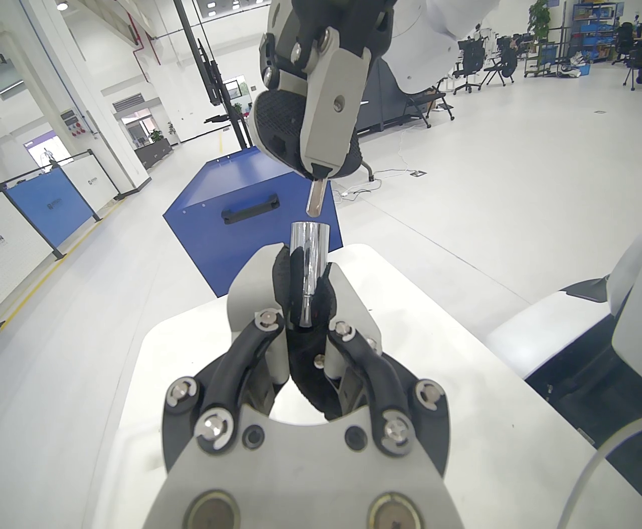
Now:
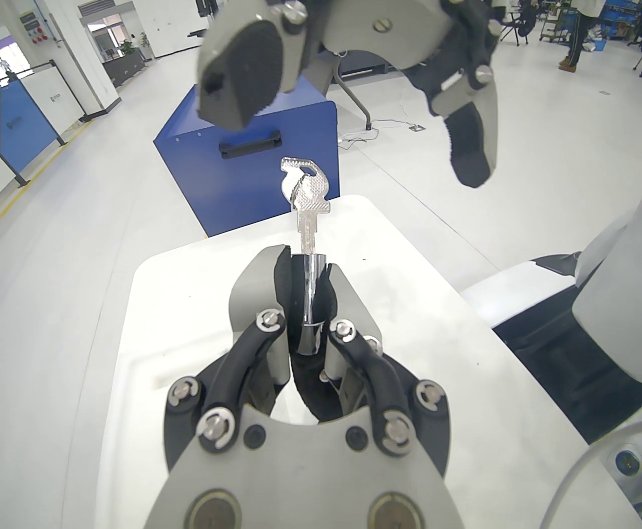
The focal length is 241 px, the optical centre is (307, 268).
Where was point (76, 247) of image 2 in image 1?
[103, 314]
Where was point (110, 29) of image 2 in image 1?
[141, 121]
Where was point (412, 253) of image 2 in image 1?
[420, 298]
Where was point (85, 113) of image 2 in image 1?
[119, 192]
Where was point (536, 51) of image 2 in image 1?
[523, 87]
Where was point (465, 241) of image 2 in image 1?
[487, 276]
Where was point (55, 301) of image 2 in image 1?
[79, 368]
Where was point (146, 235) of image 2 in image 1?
[167, 298]
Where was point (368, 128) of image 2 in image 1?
[371, 179]
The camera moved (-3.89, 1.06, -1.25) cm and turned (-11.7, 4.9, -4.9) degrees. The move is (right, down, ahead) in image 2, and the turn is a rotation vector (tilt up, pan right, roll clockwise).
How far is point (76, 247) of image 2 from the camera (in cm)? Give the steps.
Match in image 1: (103, 314)
Lens distortion: too large to triangulate
Depth by eye ≈ 171.2 cm
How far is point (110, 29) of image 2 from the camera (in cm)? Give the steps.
Match in image 1: (141, 121)
Lens distortion: too large to triangulate
Depth by eye ≈ 464.2 cm
